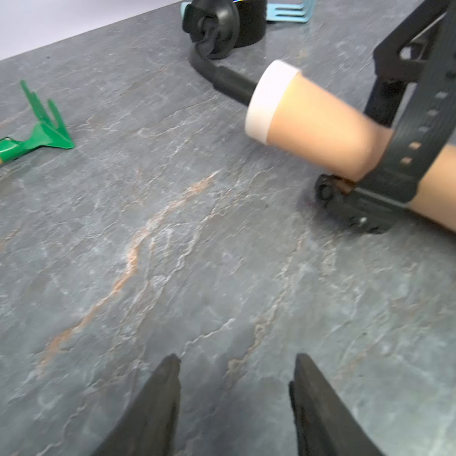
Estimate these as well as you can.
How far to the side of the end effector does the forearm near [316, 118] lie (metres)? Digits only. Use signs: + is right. 0.050
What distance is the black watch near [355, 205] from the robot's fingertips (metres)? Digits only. 0.110
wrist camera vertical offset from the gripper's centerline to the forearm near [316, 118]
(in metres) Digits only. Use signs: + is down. -0.072
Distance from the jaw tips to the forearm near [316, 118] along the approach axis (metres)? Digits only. 0.096
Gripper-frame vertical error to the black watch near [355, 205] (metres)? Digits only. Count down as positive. -0.029
